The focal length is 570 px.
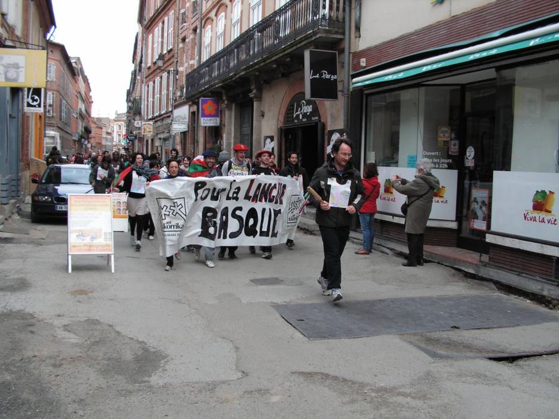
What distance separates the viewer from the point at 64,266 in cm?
887

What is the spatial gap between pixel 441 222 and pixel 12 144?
14.4 m

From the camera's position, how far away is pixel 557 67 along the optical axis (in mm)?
7625

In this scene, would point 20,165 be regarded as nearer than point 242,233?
No

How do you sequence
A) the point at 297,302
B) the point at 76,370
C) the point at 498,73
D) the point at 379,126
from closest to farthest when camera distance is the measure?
1. the point at 76,370
2. the point at 297,302
3. the point at 498,73
4. the point at 379,126

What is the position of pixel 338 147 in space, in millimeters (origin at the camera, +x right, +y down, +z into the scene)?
(721, -758, 7027)

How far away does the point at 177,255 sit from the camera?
938 centimetres

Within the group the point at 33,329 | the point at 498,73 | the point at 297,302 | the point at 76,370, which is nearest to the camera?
the point at 76,370

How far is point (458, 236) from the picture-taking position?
10391mm

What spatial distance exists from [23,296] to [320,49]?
942 cm

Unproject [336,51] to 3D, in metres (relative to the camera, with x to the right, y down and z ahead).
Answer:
(1.37, -3.79, 13.73)

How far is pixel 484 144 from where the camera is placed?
10.1 metres

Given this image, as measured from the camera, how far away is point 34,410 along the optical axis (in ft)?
12.6

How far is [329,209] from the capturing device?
6992mm

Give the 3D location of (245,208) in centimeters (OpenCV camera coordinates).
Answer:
(-60, -2, 995)

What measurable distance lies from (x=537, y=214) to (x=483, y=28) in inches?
131

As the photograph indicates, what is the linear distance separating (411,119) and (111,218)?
6.13 meters

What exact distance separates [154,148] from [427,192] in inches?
1488

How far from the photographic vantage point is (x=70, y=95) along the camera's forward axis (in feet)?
240

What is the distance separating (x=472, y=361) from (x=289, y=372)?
66.4 inches

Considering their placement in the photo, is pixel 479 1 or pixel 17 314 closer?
pixel 17 314

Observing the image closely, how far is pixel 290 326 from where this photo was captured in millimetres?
6074

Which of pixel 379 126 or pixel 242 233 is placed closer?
pixel 242 233
